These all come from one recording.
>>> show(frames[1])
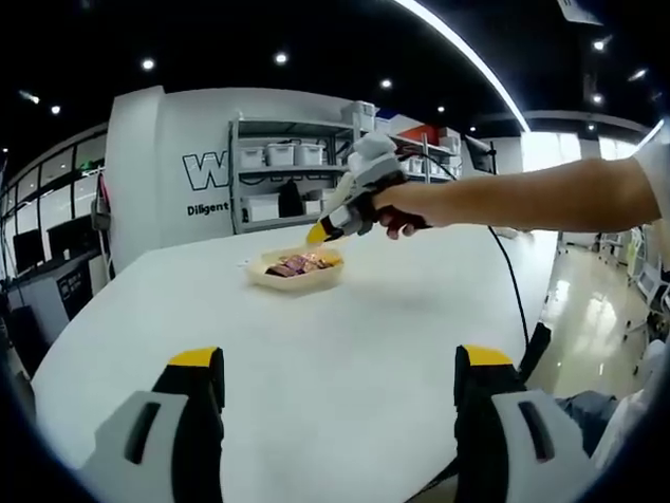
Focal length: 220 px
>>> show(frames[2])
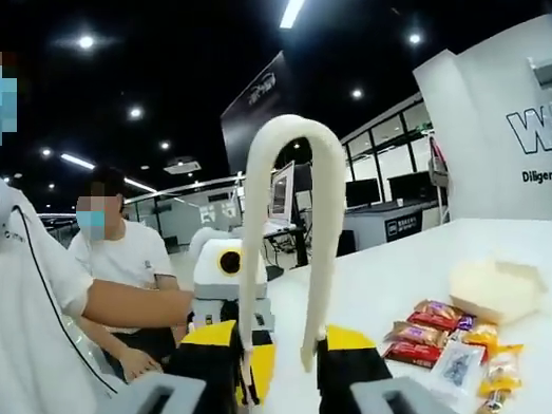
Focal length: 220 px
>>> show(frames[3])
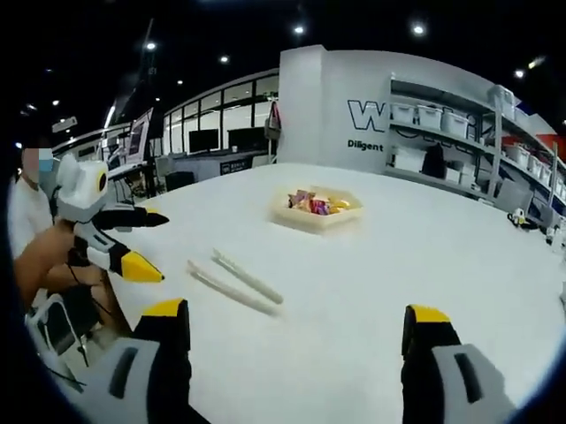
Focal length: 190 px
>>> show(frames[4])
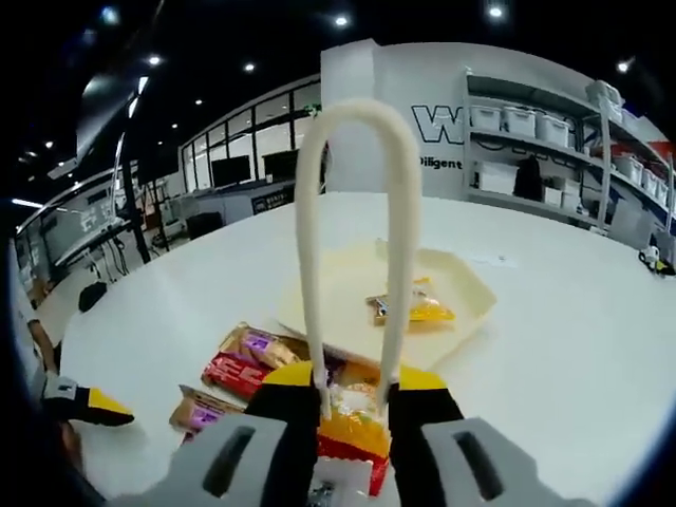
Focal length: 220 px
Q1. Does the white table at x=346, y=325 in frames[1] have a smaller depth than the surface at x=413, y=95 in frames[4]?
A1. Yes

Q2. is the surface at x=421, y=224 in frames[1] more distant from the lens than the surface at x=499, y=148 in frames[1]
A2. No

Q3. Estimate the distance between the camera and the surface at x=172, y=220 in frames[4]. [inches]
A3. 131.9

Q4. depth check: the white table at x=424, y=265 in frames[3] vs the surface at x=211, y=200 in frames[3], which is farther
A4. surface at x=211, y=200 in frames[3]

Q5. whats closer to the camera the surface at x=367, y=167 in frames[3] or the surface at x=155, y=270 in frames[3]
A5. surface at x=155, y=270 in frames[3]

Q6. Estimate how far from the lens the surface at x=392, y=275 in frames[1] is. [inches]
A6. 17.2

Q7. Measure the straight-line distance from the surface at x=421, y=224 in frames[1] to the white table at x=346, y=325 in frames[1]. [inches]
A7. 6.9

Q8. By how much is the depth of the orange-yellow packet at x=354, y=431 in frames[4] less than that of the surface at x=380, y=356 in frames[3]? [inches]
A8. 1.1

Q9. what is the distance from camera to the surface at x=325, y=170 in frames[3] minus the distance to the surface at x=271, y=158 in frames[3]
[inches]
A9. -69.2

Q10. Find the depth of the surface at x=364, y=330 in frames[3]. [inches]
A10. 6.0

